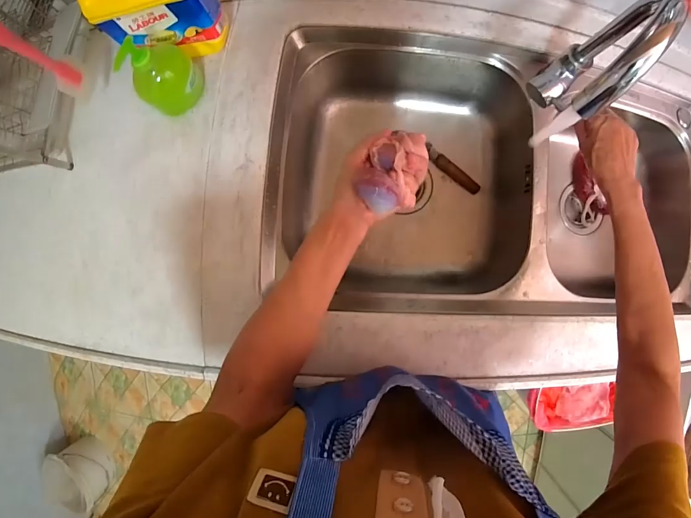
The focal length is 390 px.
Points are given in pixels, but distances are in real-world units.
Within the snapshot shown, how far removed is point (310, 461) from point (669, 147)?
91.4 cm

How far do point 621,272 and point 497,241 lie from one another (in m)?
0.35

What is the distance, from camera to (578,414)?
2.043 feet

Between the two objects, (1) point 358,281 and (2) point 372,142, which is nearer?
(2) point 372,142

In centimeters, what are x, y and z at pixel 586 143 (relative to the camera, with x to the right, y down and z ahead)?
(26.9, -13.7, 37.4)

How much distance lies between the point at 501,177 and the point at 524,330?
294mm

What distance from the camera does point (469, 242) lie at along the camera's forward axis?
0.69 meters

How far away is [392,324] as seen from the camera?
19.75 inches

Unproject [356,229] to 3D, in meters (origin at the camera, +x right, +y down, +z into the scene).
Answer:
(0.011, -0.030, 0.411)

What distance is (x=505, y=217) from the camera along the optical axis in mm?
652

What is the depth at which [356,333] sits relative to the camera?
0.50 meters

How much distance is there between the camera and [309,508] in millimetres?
187

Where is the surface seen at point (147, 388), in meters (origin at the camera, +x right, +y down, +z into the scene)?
(-0.825, 0.499, 1.388)

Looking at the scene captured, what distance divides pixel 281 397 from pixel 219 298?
218 mm

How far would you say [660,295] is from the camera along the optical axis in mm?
284

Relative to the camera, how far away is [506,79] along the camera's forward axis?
1.741ft

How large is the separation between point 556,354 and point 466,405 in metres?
0.25

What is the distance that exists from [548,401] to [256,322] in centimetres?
58.9

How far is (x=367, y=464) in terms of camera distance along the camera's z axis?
9.30 inches
